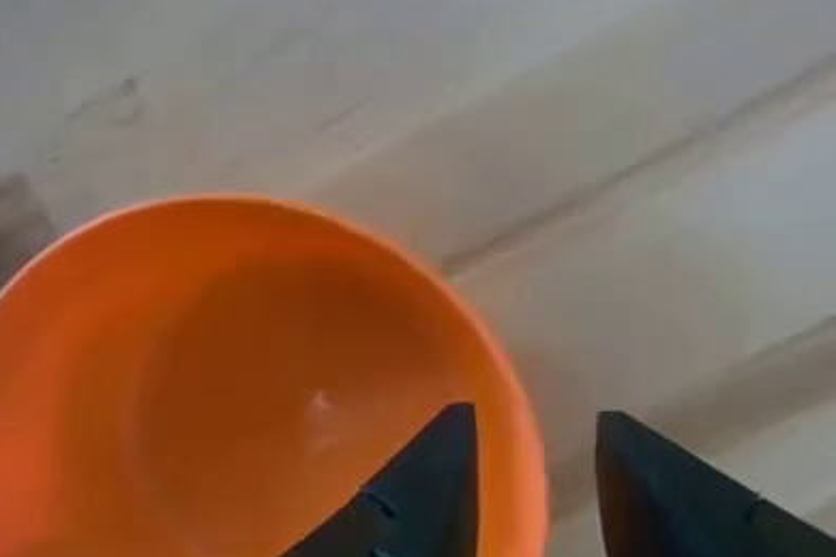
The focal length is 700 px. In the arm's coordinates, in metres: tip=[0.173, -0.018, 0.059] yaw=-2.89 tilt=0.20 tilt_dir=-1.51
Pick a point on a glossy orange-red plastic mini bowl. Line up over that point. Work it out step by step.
Glossy orange-red plastic mini bowl: at (209, 408)
Where the gripper would land: (512, 350)
Gap right in the picture ≈ -0.076 m
Gap up in the picture ≈ -0.013 m
Picture right, in the arm's axes = (cos(yaw), sin(yaw)) = (cos(-2.89), sin(-2.89)) = (-0.969, -0.249)
Picture up, in the arm's axes = (-sin(yaw), cos(yaw)) = (0.249, -0.969)
Move = gap right × picture right + gap up × picture up = -0.076 × (-0.969, -0.249) + (-0.013) × (0.249, -0.969) = (0.070, 0.032) m
New position = tip + move = (0.173, -0.018) + (0.070, 0.032) = (0.243, 0.014) m
Distance to move = √(0.070² + 0.032²) = 0.077 m
Lined up already (within 0.02 m)? 0.077 ≥ 0.02, so no
